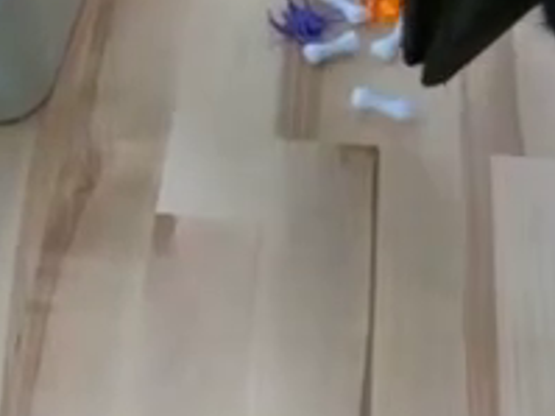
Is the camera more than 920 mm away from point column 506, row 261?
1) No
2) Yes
1) No
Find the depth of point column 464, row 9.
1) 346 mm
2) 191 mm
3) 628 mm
1) 346 mm
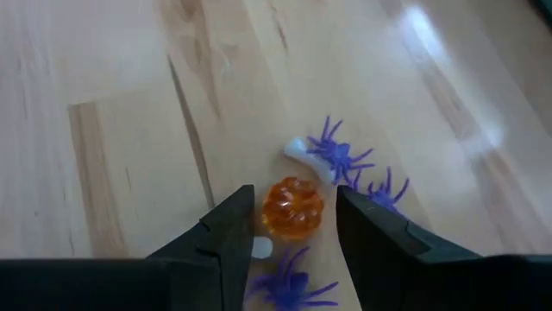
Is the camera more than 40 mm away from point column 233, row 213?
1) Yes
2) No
1) Yes
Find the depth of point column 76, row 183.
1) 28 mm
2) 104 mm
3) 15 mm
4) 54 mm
2) 104 mm
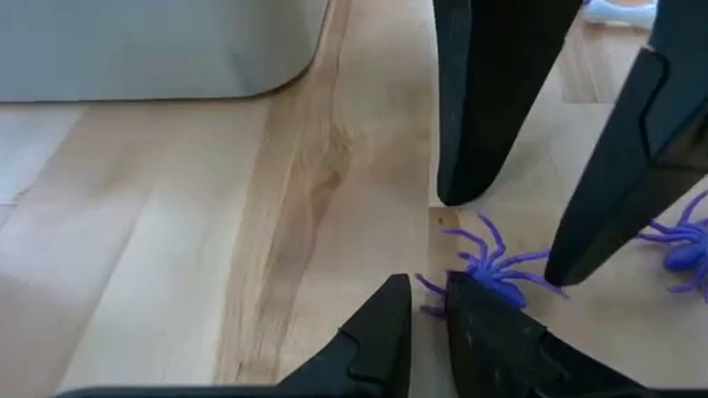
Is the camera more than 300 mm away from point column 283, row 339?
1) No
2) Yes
1) No
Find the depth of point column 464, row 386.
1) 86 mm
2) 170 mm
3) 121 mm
1) 86 mm
